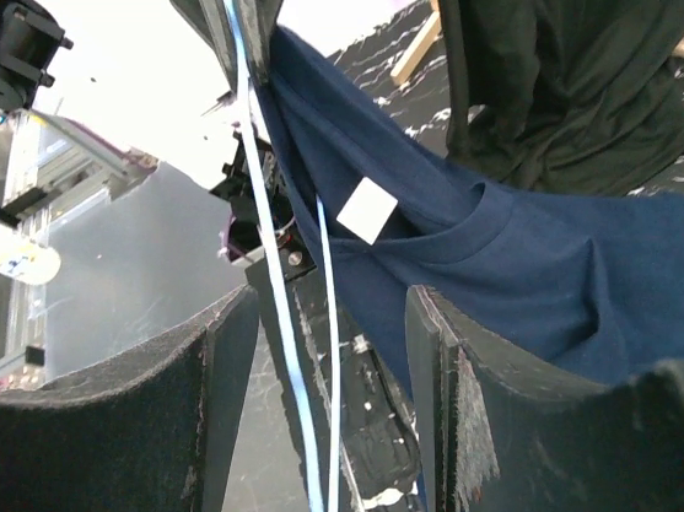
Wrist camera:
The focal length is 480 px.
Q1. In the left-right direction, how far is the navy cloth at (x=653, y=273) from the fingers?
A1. 27.8 cm to the right

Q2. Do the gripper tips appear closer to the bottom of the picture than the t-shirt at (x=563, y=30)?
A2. Yes

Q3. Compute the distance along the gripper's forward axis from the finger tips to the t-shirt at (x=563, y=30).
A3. 36.9 cm

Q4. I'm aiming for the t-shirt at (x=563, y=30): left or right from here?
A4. Right

